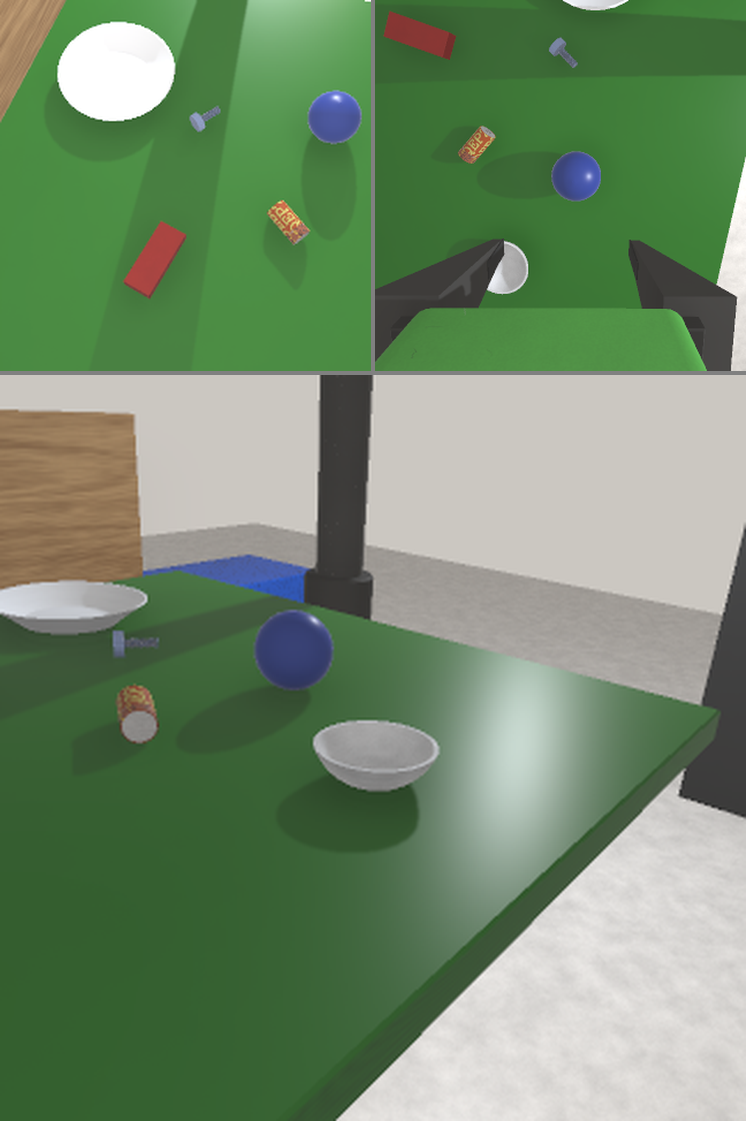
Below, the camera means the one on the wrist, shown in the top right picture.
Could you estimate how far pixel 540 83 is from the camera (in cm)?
38.7

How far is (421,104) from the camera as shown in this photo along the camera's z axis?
42.4 cm

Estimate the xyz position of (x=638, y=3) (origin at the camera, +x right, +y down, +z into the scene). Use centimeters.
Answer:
(10.5, -24.7, 33.7)

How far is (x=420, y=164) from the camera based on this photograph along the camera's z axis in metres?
0.45

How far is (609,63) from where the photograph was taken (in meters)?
0.36

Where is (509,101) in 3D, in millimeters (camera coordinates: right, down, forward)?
(-72, -123, 401)

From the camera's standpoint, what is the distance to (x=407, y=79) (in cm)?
41.8

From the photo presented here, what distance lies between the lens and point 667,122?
0.37 metres

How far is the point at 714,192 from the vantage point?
1.257ft

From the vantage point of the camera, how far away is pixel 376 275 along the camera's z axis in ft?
1.67

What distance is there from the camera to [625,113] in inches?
14.83
